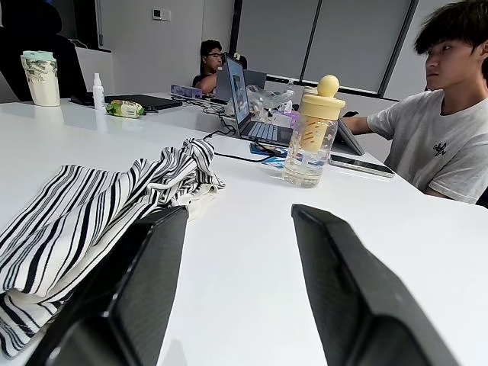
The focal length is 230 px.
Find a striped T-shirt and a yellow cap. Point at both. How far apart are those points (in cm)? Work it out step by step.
Striped T-shirt: at (85, 206), depth ≈ 26.4 cm
Yellow cap: at (321, 107), depth ≈ 39.5 cm
Offset in the image plane ≈ 35.3 cm
Depth offset = 39.5 − 26.4 = 13.1 cm
Straight-line distance = √(offset in the image plane² + depth offset²) = √(35.3² + 13.1²) = 37.7 cm
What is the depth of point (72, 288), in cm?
17.5
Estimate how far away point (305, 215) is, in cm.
8.4
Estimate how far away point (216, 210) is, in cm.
33.7
